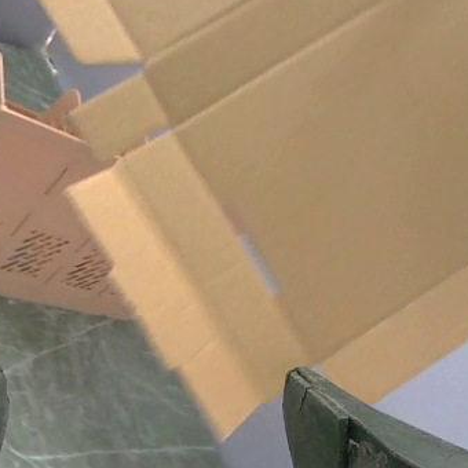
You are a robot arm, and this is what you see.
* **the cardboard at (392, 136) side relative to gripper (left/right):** right
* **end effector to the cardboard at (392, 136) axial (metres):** 0.133
